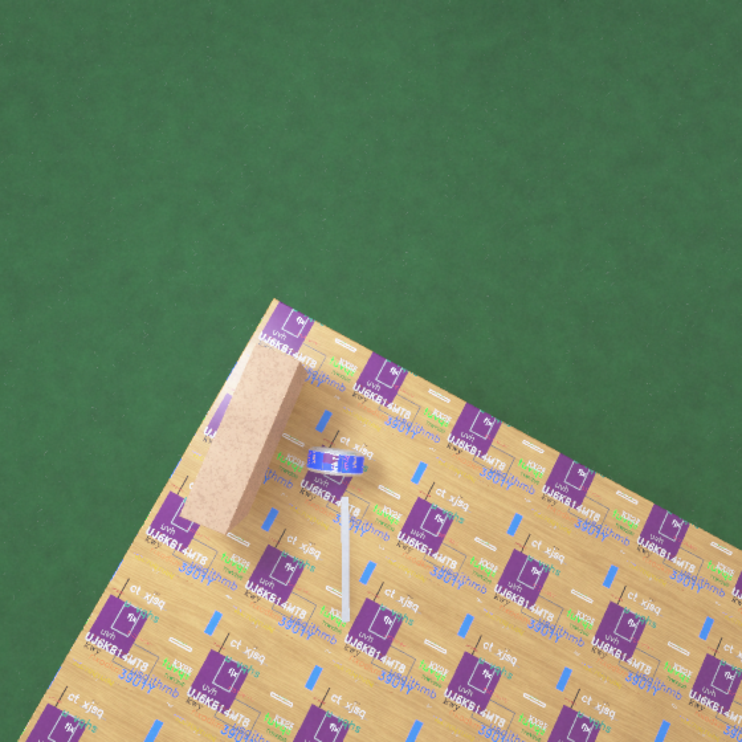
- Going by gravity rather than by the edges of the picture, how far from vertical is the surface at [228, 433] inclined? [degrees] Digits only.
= 90
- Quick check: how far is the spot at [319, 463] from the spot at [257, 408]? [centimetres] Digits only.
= 13.3
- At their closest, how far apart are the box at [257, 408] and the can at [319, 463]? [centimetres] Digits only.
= 5.1
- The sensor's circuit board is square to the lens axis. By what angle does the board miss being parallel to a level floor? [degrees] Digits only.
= 7
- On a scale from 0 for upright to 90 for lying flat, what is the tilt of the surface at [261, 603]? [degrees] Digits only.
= 90
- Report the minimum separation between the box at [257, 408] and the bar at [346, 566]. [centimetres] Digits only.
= 12.5
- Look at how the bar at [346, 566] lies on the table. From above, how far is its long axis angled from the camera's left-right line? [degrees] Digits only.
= 89
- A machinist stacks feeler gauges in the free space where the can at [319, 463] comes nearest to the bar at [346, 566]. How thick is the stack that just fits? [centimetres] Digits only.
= 3.8
